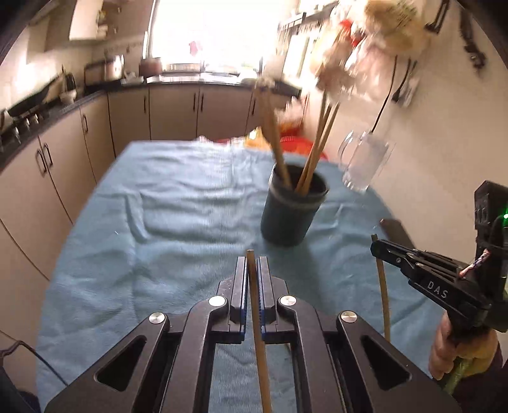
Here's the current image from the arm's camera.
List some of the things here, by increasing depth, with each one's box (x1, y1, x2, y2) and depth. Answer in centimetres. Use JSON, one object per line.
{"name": "dark gray cup", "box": [261, 164, 329, 247], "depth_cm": 25.6}
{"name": "clear glass mug", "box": [338, 131, 393, 193], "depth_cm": 41.6}
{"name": "red plastic basket", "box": [281, 136, 328, 161], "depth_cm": 92.2}

